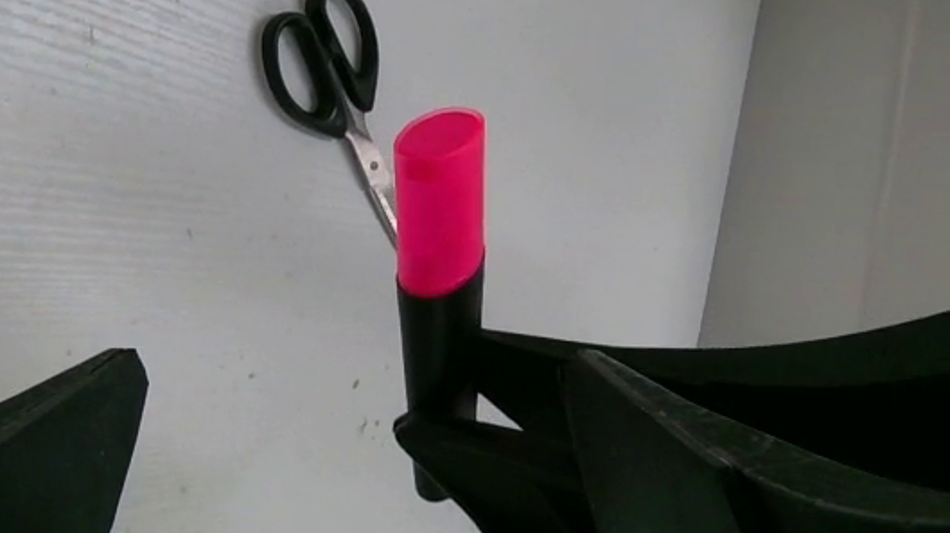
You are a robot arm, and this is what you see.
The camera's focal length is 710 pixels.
What's the range from the camera to the pink highlighter at (437, 146)? No need to be exact. 5 inches
In the approach direction, what's the distance between the fingertips and the scissors at (345, 88)? No need to be exact. 8 inches
Would you say the pink highlighter at (437, 146) is left or right of the gripper? right
